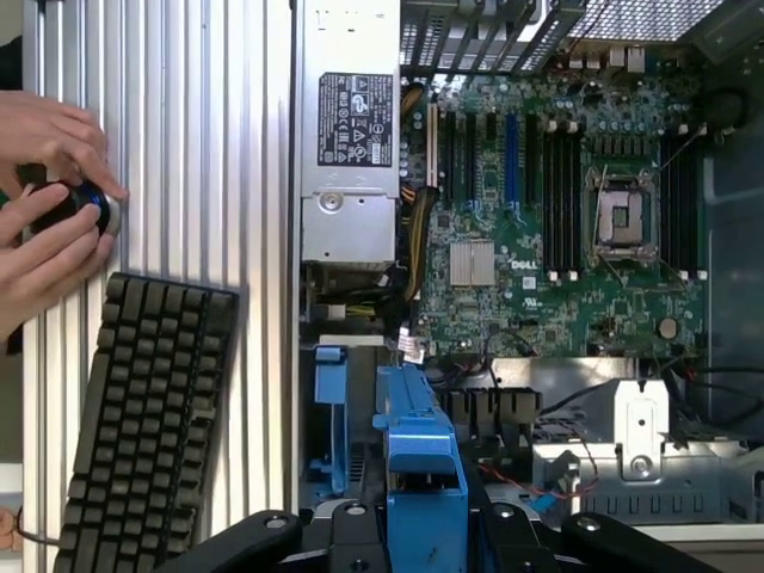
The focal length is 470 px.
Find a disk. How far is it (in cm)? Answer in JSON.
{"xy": [418, 448], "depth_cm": 11.3}
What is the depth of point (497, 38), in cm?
41.4
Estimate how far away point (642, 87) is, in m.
0.482
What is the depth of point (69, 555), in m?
0.444
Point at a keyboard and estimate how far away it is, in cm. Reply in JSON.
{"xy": [149, 418], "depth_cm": 44.1}
